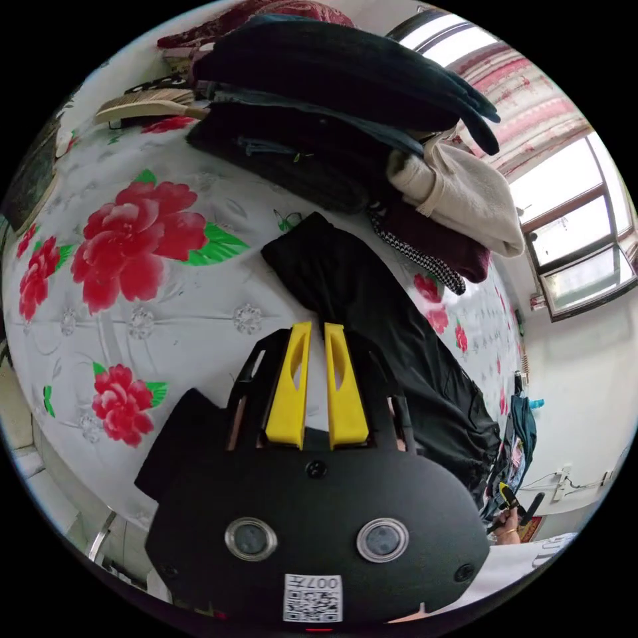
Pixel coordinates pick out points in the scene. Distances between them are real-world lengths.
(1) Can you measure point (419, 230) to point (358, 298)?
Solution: 176 millimeters
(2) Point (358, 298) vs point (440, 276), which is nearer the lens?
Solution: point (358, 298)
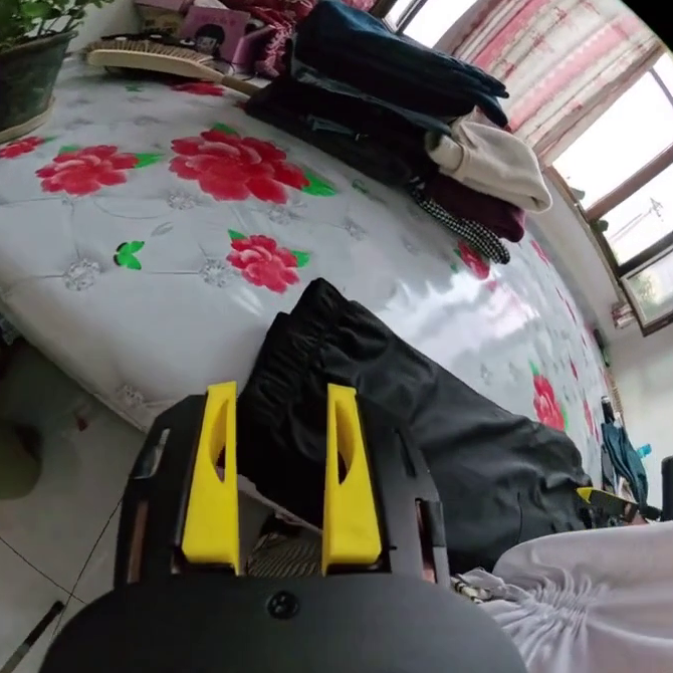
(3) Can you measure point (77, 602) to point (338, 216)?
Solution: 1317 millimeters
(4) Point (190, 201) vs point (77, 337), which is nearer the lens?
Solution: point (77, 337)
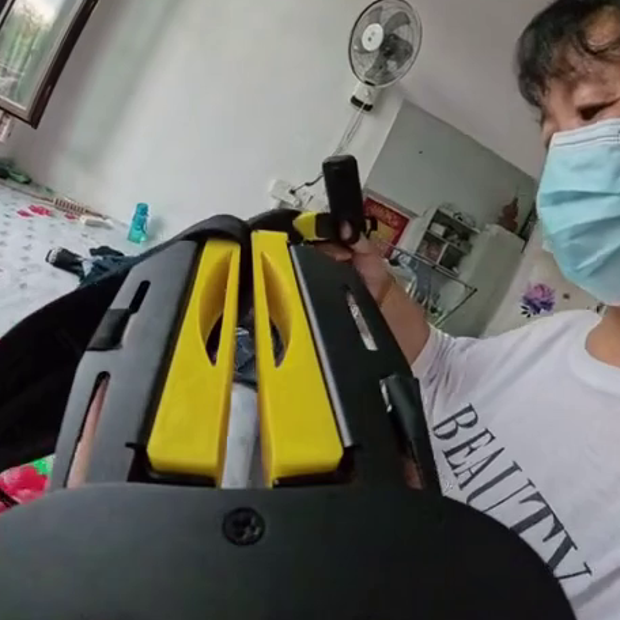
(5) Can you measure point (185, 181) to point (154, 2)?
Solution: 1181 millimeters
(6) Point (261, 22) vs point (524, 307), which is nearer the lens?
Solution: point (261, 22)
